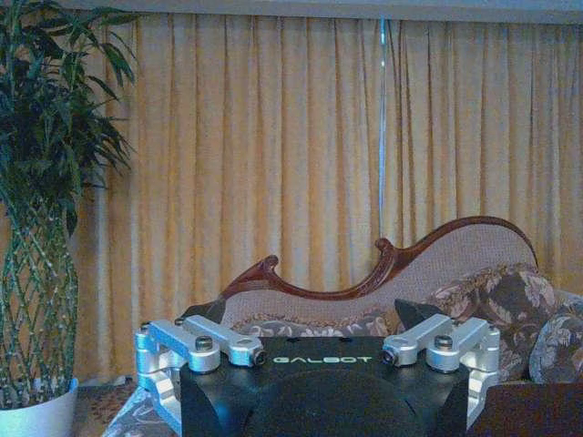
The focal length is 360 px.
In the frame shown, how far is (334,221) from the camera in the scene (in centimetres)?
227.8

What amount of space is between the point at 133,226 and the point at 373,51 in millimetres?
1862

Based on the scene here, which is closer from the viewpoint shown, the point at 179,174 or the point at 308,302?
the point at 308,302

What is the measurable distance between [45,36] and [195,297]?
1530mm

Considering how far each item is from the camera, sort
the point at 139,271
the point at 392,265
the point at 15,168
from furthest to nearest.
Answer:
the point at 139,271 → the point at 392,265 → the point at 15,168

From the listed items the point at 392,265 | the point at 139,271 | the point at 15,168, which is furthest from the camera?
the point at 139,271

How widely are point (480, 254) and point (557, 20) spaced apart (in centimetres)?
175.9

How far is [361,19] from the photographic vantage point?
7.445ft

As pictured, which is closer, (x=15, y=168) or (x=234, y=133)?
(x=15, y=168)

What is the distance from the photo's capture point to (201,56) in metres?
2.210

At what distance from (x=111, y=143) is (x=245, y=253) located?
962 millimetres

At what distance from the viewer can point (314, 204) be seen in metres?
2.268

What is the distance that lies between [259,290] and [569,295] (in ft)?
4.600

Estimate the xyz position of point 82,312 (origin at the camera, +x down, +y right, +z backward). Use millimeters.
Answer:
(545, -1282, -2162)

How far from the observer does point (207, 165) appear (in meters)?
2.224

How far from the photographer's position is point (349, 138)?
89.17 inches

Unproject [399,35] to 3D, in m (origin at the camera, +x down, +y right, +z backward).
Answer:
(-1.216, 0.688, -2.310)

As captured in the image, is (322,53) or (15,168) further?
(322,53)

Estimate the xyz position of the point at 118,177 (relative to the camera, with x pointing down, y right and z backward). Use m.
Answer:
(-0.282, -1.064, -2.178)

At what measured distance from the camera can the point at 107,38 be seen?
217.5 cm

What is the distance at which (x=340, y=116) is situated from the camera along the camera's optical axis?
2.268 m

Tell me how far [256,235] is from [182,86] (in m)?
1.024

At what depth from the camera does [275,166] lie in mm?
2240
